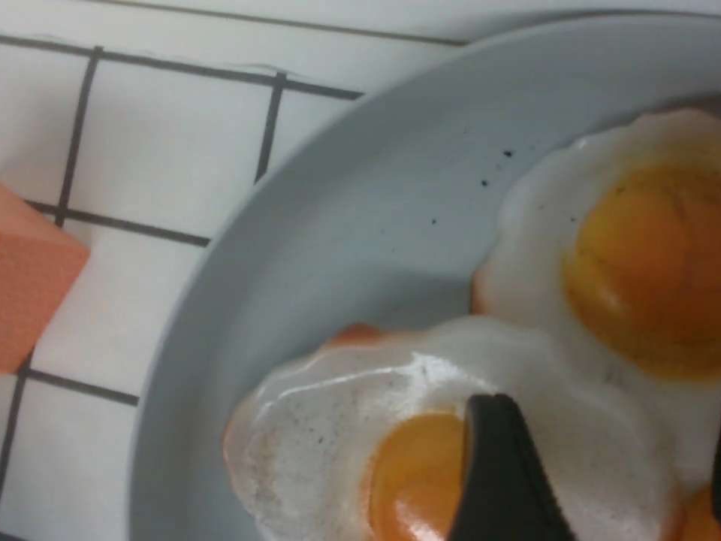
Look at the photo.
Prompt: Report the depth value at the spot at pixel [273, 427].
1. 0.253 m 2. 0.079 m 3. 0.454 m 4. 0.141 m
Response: 4. 0.141 m

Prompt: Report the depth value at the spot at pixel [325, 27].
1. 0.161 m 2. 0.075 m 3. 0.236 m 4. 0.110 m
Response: 1. 0.161 m

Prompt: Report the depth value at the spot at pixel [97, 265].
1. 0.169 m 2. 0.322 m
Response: 1. 0.169 m

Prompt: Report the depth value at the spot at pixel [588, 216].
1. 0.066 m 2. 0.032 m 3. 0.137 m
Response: 3. 0.137 m

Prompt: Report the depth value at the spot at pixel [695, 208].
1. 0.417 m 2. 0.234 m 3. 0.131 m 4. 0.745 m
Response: 3. 0.131 m

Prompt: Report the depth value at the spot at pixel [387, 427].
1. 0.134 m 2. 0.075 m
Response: 1. 0.134 m

